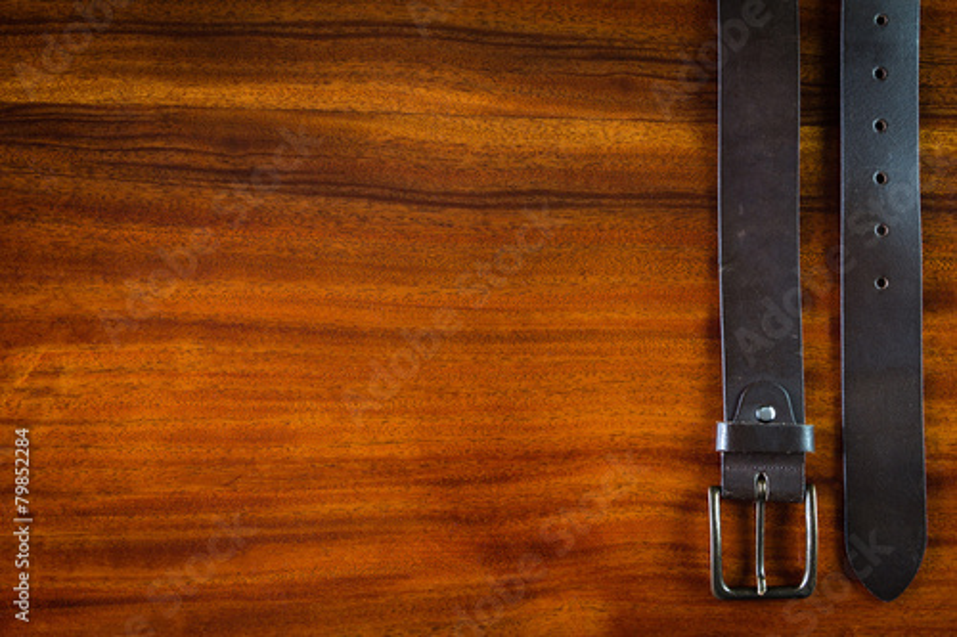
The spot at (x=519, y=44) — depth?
45.9 cm

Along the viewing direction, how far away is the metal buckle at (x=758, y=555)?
45.2 cm

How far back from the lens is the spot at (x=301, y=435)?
44.7 cm

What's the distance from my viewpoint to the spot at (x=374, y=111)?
45.2 cm

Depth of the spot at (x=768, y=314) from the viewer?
45.8 cm

